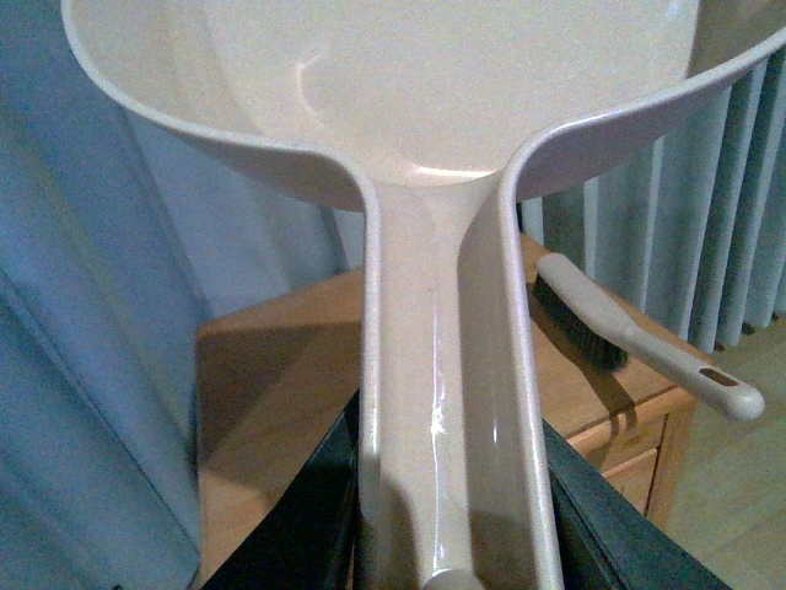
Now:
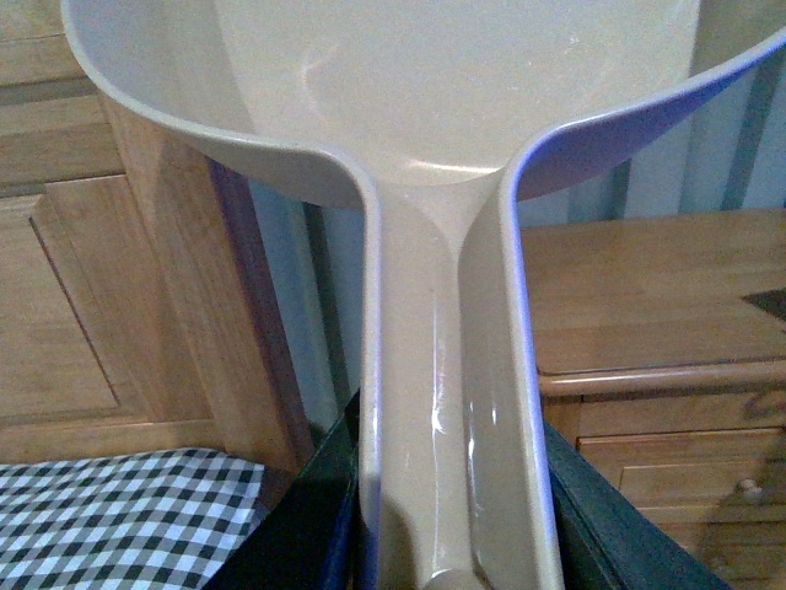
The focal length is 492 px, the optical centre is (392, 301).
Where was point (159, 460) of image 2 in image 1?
out of view
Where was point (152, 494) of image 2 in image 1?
out of view
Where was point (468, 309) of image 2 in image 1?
moved
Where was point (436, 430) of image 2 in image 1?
moved
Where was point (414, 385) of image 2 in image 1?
moved
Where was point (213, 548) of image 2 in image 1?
out of view
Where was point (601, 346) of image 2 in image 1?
hidden
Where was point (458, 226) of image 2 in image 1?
moved
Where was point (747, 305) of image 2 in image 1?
hidden
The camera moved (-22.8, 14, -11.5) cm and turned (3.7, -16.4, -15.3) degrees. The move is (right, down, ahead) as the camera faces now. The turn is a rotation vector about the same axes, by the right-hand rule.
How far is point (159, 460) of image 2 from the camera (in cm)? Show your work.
Same point in image 1: out of view, so can't triangulate
Depth by eye ≈ 40.0 cm
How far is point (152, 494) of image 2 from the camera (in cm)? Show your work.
Same point in image 1: out of view, so can't triangulate
Depth by eye ≈ 36.4 cm
